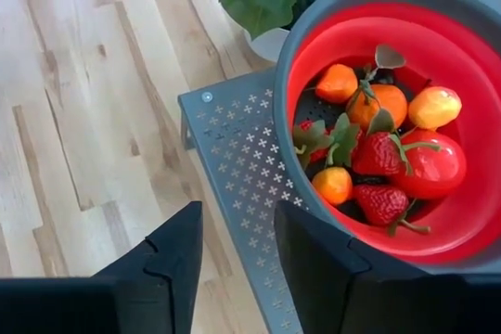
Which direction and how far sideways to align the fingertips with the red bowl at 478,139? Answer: 191 mm to the right
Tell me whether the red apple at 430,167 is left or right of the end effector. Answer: right
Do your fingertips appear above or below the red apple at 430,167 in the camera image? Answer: below
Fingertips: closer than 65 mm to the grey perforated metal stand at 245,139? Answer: no
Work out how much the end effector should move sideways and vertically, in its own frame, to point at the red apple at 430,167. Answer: 146 mm to the right, then 23 mm down
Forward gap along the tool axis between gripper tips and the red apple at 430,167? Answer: 109 mm
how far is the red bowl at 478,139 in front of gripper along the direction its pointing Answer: 128 mm
